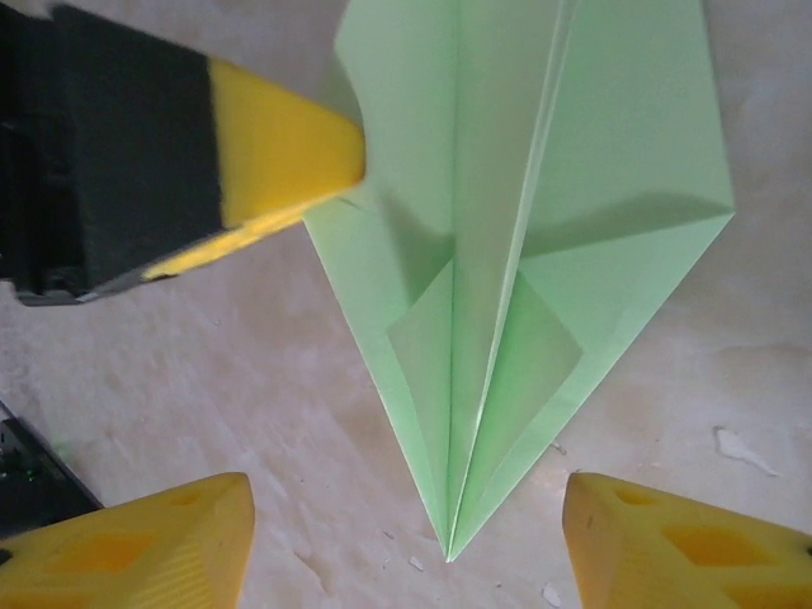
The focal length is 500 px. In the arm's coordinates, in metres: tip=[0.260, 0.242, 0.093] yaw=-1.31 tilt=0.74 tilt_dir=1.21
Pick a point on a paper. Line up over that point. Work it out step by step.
Paper: pixel (546, 190)
Going straight down, the gripper lands at: (551, 414)
Gap right in the picture ≈ 0.002 m
Gap up in the picture ≈ 0.067 m
Picture right, in the arm's axes = (cos(yaw), sin(yaw)) = (cos(-1.31), sin(-1.31)) = (0.258, -0.966)
Picture up, in the arm's axes = (-sin(yaw), cos(yaw)) = (0.966, 0.258)
Move = gap right × picture right + gap up × picture up = 0.002 × (0.258, -0.966) + 0.067 × (0.966, 0.258) = (0.065, 0.015) m
Target = tip + move = (0.260, 0.242) + (0.065, 0.015) = (0.325, 0.257) m
Length of the move = √(0.065² + 0.015²) = 0.067 m
Already lined up (within 0.02 m)? 0.067 ≥ 0.02, so no
